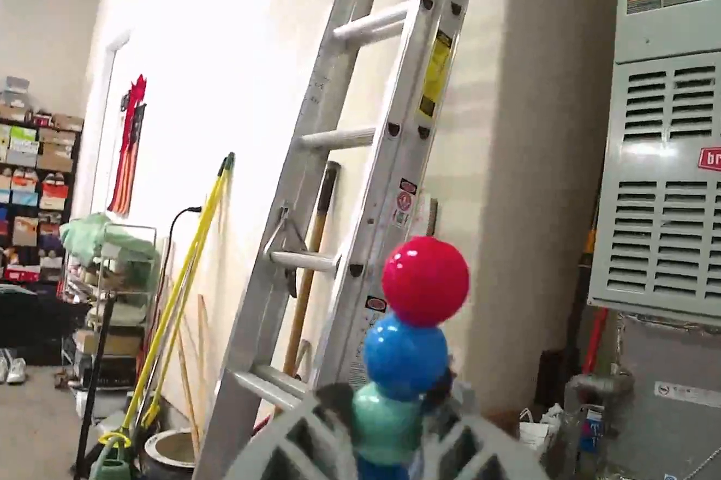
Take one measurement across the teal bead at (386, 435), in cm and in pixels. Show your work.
Actual span ≈ 1.4 cm
Edges: (386, 395), (386, 465)
Span in pixels = 465 − 395 = 70 px
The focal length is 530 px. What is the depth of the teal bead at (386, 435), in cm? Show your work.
Depth = focal length × actual span / span in pixels = 530 × 1.4 / 70 = 10.6 cm
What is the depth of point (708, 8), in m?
0.94
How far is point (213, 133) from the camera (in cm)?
245.3
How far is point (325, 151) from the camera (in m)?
1.42
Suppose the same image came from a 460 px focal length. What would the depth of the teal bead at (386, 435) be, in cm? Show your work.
Depth = focal length × actual span / span in pixels = 460 × 1.4 / 70 = 9.2 cm
